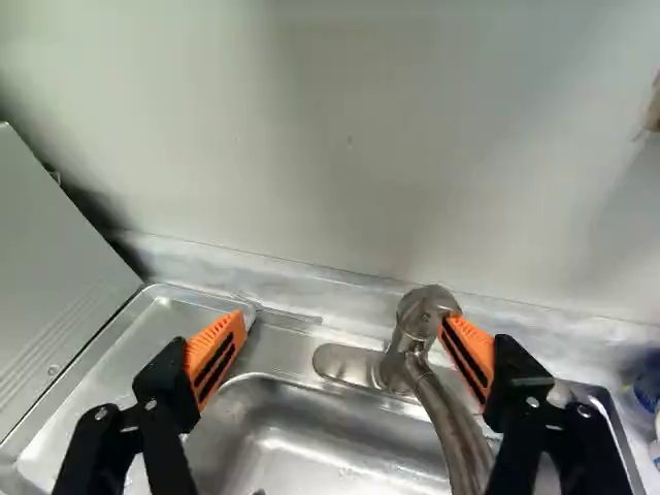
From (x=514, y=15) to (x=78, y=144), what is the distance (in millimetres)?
526

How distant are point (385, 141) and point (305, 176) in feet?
0.332

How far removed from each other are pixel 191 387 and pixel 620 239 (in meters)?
0.406

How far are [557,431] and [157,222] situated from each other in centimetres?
53.9

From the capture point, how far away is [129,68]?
25.2 centimetres

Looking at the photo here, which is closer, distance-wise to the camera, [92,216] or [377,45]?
[377,45]

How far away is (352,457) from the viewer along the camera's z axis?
452mm

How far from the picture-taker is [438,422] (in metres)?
0.182

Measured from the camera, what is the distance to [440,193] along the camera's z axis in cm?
27.0

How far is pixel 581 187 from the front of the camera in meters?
0.231

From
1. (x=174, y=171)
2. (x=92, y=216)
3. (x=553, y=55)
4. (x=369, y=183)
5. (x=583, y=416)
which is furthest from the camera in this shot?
(x=92, y=216)

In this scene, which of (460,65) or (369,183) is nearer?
(460,65)

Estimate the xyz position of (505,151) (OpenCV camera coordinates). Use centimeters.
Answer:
(15.4, -10.0, 22.6)

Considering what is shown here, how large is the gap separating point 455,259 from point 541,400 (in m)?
0.239

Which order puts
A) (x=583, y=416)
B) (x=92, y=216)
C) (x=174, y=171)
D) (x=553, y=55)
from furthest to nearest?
(x=92, y=216), (x=174, y=171), (x=553, y=55), (x=583, y=416)

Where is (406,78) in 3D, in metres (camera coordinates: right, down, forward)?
(0.057, -0.152, 0.206)

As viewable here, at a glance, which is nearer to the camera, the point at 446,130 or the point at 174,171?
the point at 446,130

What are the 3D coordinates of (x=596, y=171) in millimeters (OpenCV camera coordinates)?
(235, -79, 218)

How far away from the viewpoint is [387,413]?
34.8 cm

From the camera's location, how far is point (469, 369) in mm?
137

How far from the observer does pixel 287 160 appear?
28.6 cm

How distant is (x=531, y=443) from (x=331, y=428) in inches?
16.91

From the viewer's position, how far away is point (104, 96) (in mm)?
280
